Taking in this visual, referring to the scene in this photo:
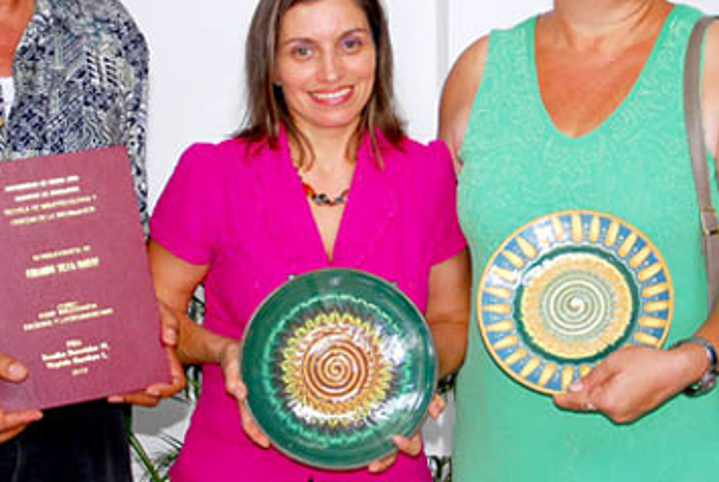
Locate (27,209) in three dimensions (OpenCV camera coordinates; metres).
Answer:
(-0.50, -0.05, 1.73)

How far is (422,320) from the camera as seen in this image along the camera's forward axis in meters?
1.94

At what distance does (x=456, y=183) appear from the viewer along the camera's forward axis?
2.21 metres

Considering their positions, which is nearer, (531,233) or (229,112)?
(531,233)

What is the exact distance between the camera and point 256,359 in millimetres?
1933

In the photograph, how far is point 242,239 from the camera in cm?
210

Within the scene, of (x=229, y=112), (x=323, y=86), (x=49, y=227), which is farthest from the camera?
(x=229, y=112)

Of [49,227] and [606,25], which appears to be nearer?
[49,227]

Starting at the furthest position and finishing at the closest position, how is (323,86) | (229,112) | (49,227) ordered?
(229,112) → (323,86) → (49,227)

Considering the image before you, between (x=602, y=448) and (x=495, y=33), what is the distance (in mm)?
816

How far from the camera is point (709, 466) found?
2.02m

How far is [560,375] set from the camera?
1925mm

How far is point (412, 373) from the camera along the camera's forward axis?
1.95 m

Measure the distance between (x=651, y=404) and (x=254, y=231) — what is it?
746 millimetres

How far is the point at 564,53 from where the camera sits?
2.16 meters

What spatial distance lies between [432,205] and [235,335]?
0.44 m

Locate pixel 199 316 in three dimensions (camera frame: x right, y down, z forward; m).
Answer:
(-0.45, 0.21, 3.27)

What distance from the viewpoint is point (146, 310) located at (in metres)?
1.84

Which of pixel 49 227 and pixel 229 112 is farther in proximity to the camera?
pixel 229 112

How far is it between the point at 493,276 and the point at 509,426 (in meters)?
0.30

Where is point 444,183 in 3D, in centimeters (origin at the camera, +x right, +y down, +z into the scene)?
(16, -11, 219)

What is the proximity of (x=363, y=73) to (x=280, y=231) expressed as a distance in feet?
1.08

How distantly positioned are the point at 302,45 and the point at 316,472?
2.52 ft
